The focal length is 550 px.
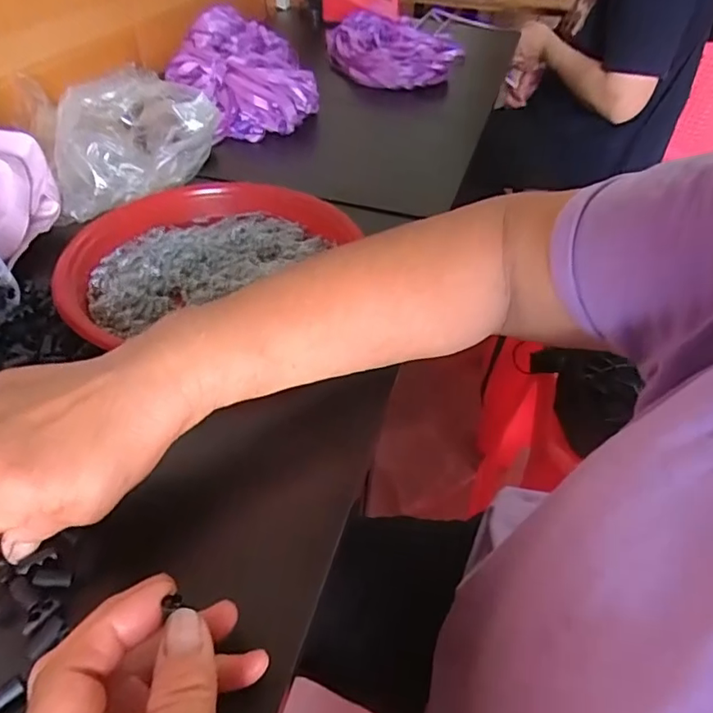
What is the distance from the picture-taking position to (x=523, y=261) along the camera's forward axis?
0.318 meters

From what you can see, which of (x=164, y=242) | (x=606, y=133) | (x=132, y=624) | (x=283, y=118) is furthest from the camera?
(x=606, y=133)

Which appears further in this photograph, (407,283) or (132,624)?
(407,283)

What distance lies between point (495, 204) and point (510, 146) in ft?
2.895

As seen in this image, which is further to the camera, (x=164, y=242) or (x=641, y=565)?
(x=164, y=242)

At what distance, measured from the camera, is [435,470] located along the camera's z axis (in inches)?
46.74

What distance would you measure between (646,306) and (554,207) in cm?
9.9

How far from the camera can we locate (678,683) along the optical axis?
0.615 feet

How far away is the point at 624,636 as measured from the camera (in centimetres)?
21.1

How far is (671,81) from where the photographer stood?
1.019 metres

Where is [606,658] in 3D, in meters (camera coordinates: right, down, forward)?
(0.098, 0.119, 0.215)

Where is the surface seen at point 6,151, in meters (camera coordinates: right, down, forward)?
(-0.302, -0.177, 0.472)

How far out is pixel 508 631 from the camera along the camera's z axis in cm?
29.7

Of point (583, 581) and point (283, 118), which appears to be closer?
point (583, 581)

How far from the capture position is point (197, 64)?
2.299 ft

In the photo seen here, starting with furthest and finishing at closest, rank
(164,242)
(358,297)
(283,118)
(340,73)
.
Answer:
(340,73) > (283,118) > (164,242) > (358,297)

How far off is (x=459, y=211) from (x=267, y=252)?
0.629 ft

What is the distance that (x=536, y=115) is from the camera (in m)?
1.065

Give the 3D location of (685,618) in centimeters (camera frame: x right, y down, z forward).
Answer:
(11.7, 9.3, 19.4)

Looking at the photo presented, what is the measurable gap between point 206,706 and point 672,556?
177mm

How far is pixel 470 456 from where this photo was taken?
1192 millimetres

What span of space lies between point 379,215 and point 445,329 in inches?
10.44
